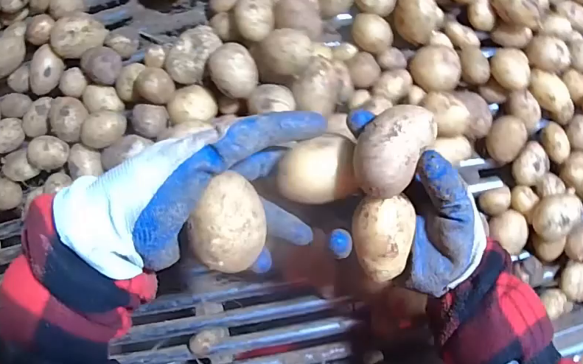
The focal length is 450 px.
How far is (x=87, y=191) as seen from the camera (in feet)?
0.845

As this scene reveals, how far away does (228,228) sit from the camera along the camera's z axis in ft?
0.889

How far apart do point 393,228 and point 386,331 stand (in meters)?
0.208

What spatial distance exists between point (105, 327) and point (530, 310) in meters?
0.312

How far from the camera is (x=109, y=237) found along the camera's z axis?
0.254 m

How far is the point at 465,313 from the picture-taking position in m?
0.316

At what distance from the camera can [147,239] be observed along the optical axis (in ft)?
0.863

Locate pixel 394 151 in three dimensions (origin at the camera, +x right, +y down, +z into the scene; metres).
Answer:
(0.063, -0.020, 0.274)

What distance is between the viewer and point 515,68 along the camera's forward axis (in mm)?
430

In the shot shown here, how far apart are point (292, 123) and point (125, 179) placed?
11.8cm

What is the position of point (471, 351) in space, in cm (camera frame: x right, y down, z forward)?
(13.7, 12.6, 30.7)

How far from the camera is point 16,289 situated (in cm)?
24.7

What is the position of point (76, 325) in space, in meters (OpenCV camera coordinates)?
(-0.139, 0.087, 0.255)

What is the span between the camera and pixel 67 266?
0.242 metres

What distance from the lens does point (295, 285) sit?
1.526ft
